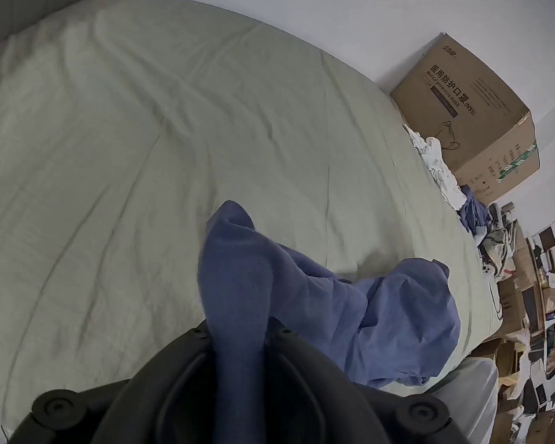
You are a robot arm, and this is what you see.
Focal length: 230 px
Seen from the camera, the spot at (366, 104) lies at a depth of 69 centimeters.
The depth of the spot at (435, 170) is 73 centimeters.
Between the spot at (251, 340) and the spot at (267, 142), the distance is 30 centimeters.
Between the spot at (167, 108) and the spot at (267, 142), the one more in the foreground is the spot at (167, 108).
